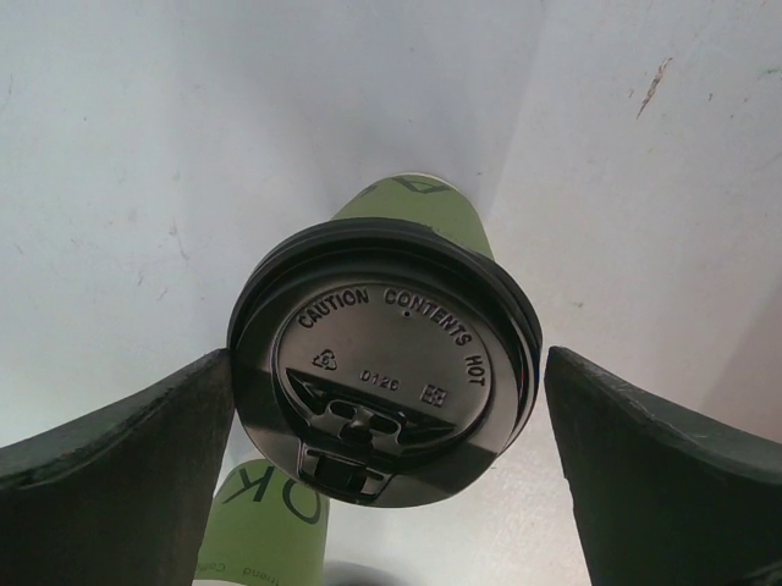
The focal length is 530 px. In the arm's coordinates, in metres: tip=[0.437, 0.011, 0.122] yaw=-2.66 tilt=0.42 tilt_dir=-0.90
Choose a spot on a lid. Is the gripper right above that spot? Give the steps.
Lid: at (384, 342)
Spot straight below the gripper: (390, 357)
Gap right in the picture ≈ 0.000 m
Gap up in the picture ≈ 0.013 m
Picture right, in the arm's axes = (cos(yaw), sin(yaw)) = (cos(-2.66), sin(-2.66)) = (-0.886, -0.463)
Picture up, in the arm's axes = (-sin(yaw), cos(yaw)) = (0.463, -0.886)
Move = gap right × picture right + gap up × picture up = 0.000 × (-0.886, -0.463) + 0.013 × (0.463, -0.886) = (0.006, -0.012) m
Target = tip + move = (0.437, 0.011) + (0.006, -0.012) = (0.443, -0.001) m
Length of the move = √(0.006² + (-0.012)²) = 0.013 m
Lined up (within 0.02 m)? 0.013 < 0.02, so yes
